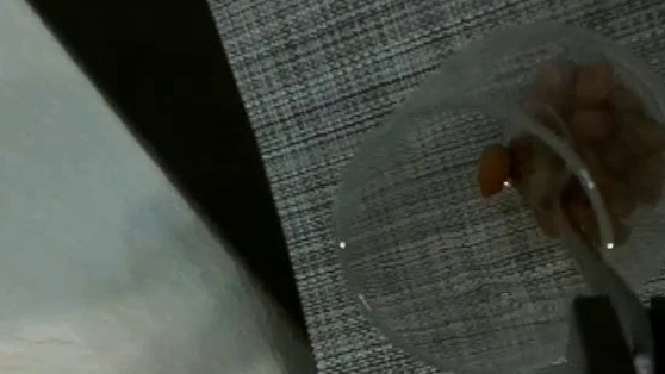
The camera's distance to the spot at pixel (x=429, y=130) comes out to 0.325 m.
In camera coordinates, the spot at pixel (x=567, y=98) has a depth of 0.285 m.
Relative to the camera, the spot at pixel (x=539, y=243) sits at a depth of 0.315 m.
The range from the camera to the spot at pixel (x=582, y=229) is 0.289 m.
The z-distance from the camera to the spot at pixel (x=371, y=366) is 0.361 m.
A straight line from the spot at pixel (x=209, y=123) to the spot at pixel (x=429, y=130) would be 0.102 m long.
